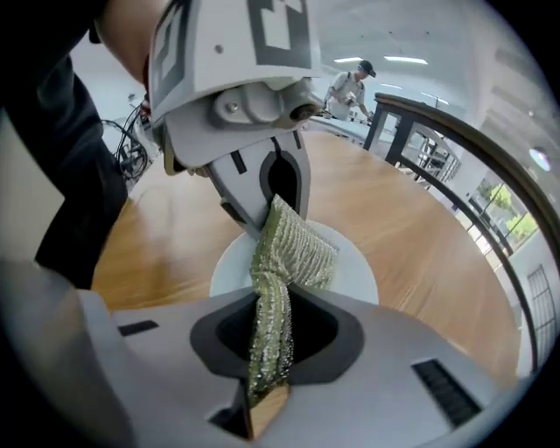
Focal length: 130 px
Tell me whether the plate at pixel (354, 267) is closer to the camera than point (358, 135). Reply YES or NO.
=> YES
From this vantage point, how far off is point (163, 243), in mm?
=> The depth of point (163, 243) is 141 mm.
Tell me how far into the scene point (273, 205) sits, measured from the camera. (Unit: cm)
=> The estimated depth of point (273, 205) from the camera is 10.0 cm.
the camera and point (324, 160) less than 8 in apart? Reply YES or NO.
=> NO
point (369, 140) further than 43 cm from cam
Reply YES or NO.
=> YES
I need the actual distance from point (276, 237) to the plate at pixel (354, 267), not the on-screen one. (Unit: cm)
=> The distance of point (276, 237) from the plate at pixel (354, 267) is about 9.3 cm.
